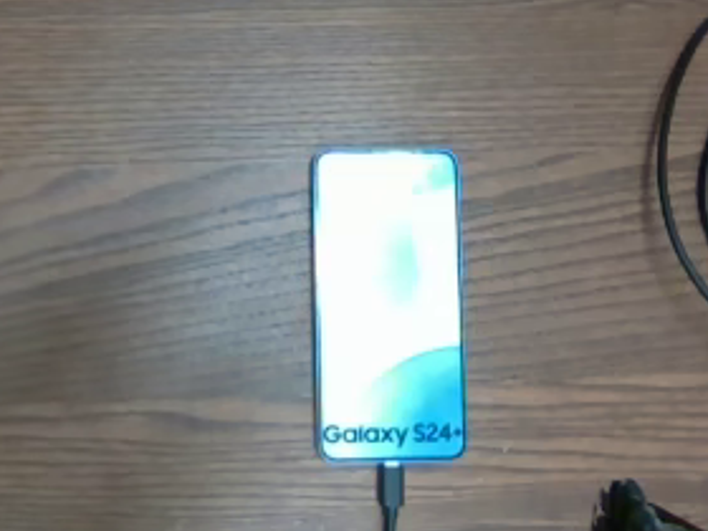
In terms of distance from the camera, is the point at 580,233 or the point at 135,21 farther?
the point at 580,233

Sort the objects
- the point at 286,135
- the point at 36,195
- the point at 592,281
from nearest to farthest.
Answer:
the point at 36,195 → the point at 286,135 → the point at 592,281

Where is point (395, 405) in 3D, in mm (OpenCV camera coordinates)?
(19, 70, 421)

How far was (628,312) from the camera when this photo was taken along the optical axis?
46.3 cm

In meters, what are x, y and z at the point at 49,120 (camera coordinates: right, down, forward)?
(-0.157, -0.075, 0.403)

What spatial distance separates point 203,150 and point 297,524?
196 millimetres

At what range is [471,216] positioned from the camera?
1.468 feet

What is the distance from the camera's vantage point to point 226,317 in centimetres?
41.6

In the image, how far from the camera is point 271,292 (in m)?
0.42

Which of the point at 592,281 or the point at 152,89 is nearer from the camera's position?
the point at 152,89

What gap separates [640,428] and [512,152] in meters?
0.16

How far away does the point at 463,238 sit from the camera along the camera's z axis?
446mm

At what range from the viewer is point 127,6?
16.36 inches

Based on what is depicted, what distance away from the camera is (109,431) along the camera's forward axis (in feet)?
1.31

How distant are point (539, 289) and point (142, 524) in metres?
0.24

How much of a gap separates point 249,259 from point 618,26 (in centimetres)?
23.9

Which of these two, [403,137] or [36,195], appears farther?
[403,137]

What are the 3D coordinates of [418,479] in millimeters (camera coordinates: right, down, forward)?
(31, 109, 432)

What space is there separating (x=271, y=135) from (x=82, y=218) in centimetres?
10.7

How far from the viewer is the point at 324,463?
422mm

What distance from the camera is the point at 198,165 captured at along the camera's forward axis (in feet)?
1.37

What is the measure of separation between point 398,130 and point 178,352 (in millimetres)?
163

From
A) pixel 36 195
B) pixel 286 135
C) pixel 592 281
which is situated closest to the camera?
pixel 36 195
